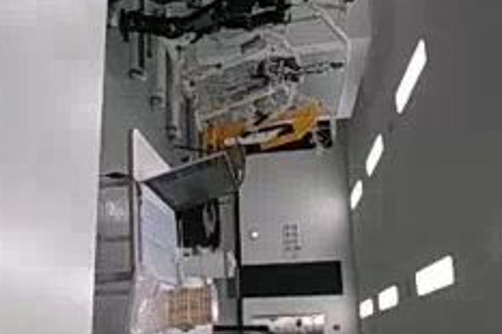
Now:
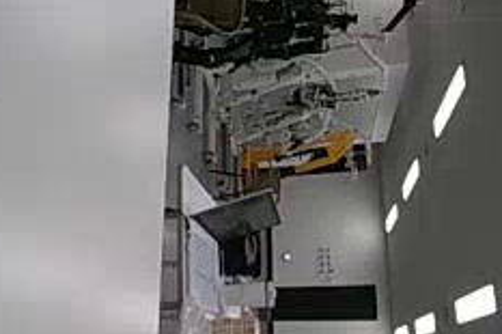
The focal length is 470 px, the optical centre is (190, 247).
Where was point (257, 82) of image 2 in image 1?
[222, 57]
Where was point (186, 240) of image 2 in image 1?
[138, 207]
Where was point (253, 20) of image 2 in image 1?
out of view
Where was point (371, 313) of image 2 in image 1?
[337, 288]
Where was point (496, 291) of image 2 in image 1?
[454, 263]
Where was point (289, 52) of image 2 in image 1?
[252, 22]
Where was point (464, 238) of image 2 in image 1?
[424, 211]
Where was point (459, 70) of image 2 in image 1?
[421, 44]
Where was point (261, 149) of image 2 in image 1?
[227, 125]
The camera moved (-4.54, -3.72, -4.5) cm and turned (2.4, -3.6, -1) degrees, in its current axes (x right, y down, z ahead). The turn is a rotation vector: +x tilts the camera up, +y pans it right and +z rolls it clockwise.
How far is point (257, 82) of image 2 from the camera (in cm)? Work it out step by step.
In image 1: (222, 57)
Lens distortion: small
Corrected for the turn = (222, 57) rotated by (-2.4, 3.6, 1) degrees = (254, 79)
Disparity in x = 254 - 257 = -3 px, too small to triangulate
Depth ≈ 510.7 cm
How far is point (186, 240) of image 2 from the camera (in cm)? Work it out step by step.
In image 1: (138, 207)
Lens distortion: small
Corrected for the turn = (138, 207) rotated by (-2.4, 3.6, 1) degrees = (168, 226)
Disparity in x = 168 - 186 = -18 px
Pixels from centre = 168 - 190 = -22 px
Depth = (focal length * move right - pixels from centre * move ahead) / disparity = (470 * (-4.54) - (-22) * (-4.5)) / (-18) = (-2133.8 - 99) / (-18) = -2232.8 / (-18) = 124.0 cm
